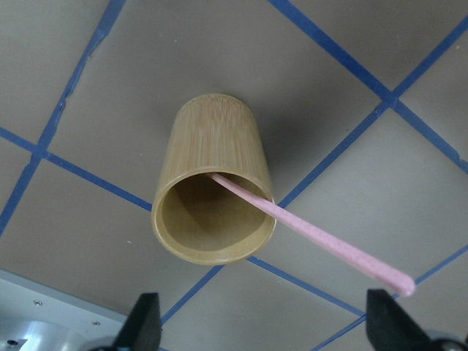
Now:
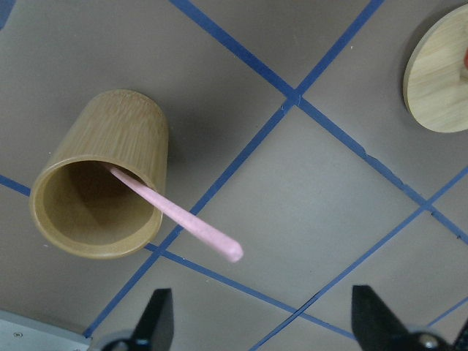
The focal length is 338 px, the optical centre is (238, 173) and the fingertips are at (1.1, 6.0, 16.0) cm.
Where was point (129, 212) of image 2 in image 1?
[229, 217]
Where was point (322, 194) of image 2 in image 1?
[408, 199]
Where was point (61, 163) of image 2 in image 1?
[186, 174]
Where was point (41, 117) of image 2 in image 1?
[136, 122]
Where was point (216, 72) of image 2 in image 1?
[311, 75]
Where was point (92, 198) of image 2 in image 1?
[192, 202]
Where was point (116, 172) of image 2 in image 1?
[221, 179]
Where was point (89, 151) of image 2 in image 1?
[214, 163]
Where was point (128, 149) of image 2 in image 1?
[246, 159]
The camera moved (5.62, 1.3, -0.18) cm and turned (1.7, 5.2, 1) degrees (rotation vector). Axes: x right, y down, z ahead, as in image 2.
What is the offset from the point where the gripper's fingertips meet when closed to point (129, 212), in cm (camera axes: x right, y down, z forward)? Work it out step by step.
Match in image 1: (229, 217)
Lens distortion: small
Corrected for the turn = (229, 217) rotated by (-1.7, -5.2, -1) degrees = (199, 228)
Shift in x = 199 - 129 = 70 px
Pixels from centre = 199 - 238 = -39 px
Depth = (focal length · move right - pixels from centre · move ahead) / shift = (338 · 5.62 - (-39) · (-0.18)) / 70 = (1899.56 - 7.02) / 70 = 1892.54 / 70 = 27.0 cm
Right of the camera = (x - centre x) · depth / focal length = (129 - 238) · 27.0 / 338 = -8.7 cm
Down from the camera = (y - centre y) · depth / focal length = (212 - 173) · 27.0 / 338 = 3.1 cm
From the fingertips = (right, down, depth) - fingertips = (-8.7, 3.1, 27.0) - (1.1, 6.0, 16.0) = (-9.8, -2.9, 11.0) cm
Between the fingers? no
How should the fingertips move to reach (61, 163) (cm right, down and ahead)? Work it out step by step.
Match in image 1: (186, 174)
Lens distortion: small
Corrected for the turn = (186, 174) rotated by (-1.7, -5.2, -1) degrees = (154, 185)
Shift in x = 154 - 61 = 93 px
Pixels from centre = 154 - 238 = -84 px
Depth = (focal length · move right - pixels from centre · move ahead) / shift = (338 · 5.62 - (-84) · (-0.18)) / 93 = (1899.56 - 15.12) / 93 = 1884.44 / 93 = 20.3 cm
Right of the camera = (x - centre x) · depth / focal length = (61 - 238) · 20.3 / 338 = -10.6 cm
Down from the camera = (y - centre y) · depth / focal length = (163 - 173) · 20.3 / 338 = -0.6 cm
From the fingertips = (right, down, depth) - fingertips = (-10.6, -0.6, 20.3) - (1.1, 6.0, 16.0) = (-11.7, -6.6, 4.3) cm
Between the fingers? no
